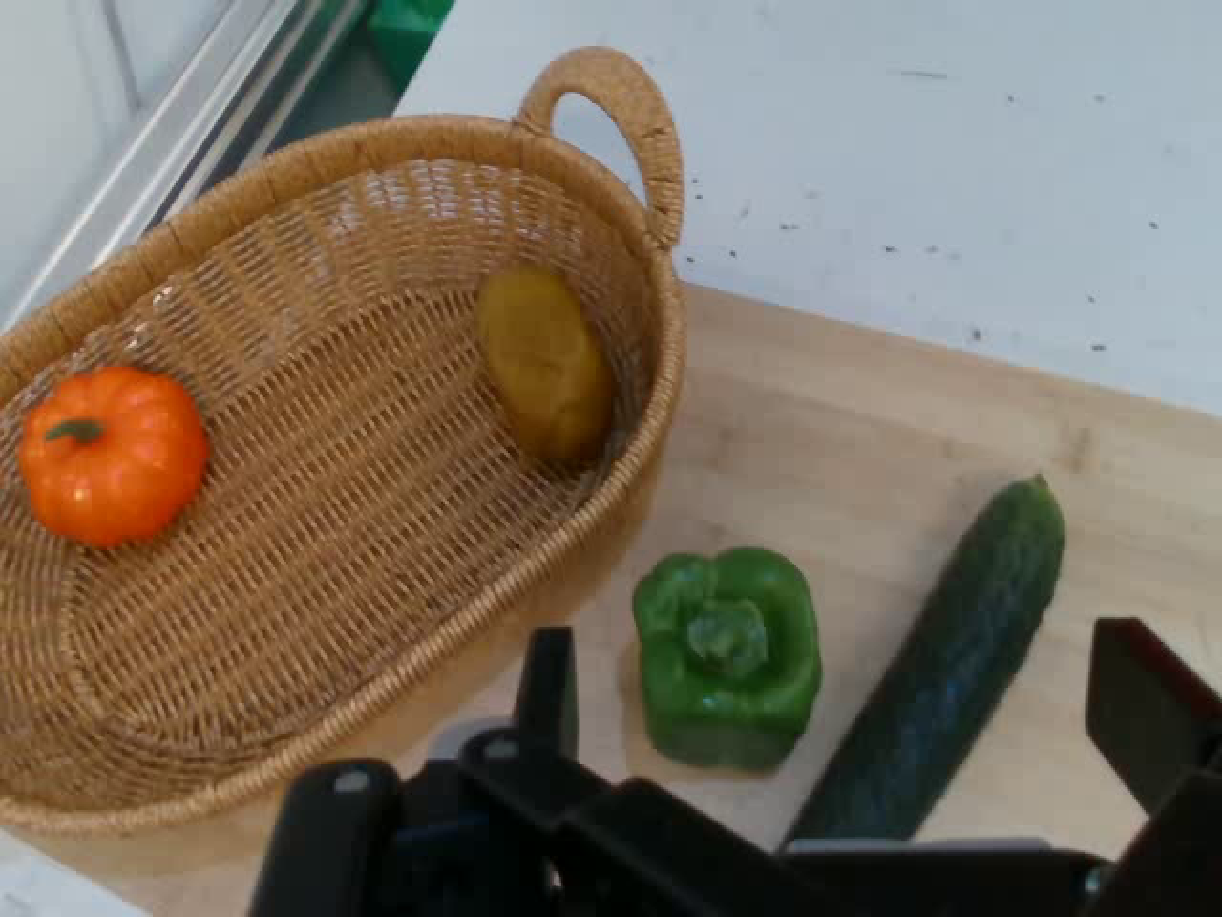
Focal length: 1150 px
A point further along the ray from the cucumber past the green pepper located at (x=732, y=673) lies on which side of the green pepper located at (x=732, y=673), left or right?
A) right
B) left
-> B) left
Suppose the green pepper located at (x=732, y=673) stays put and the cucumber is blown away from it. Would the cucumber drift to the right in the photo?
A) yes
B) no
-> A) yes
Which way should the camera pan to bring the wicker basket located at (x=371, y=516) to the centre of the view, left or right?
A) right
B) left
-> B) left
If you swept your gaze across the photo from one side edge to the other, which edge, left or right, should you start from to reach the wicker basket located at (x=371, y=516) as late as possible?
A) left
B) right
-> B) right
